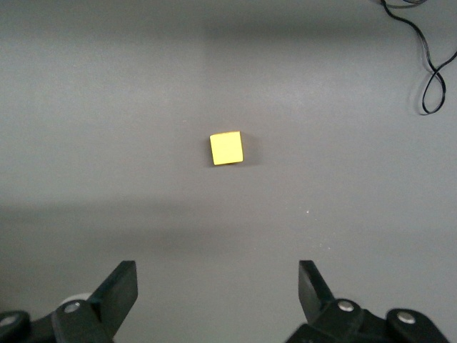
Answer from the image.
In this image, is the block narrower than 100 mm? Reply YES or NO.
YES

